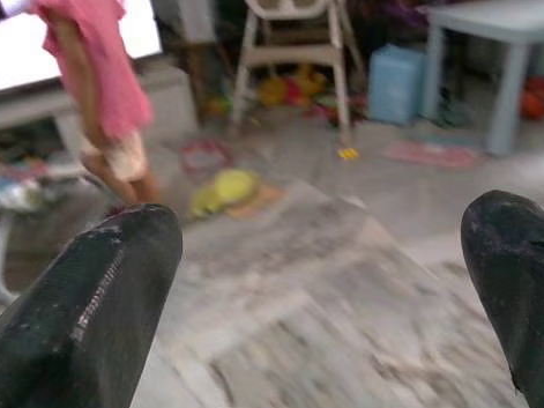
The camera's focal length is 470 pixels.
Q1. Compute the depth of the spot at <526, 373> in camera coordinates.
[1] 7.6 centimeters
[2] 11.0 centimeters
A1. [1]

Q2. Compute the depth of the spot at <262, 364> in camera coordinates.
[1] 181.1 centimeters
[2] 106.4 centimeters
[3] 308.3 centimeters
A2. [2]

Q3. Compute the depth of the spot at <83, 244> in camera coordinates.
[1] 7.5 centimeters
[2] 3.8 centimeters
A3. [1]

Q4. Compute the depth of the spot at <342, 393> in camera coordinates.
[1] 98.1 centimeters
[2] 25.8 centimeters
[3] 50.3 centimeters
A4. [1]

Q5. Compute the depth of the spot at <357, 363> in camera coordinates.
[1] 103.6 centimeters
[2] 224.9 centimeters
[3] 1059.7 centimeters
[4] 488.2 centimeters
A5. [1]

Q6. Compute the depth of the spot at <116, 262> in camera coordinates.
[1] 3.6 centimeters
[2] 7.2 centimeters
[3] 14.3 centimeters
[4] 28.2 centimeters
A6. [2]

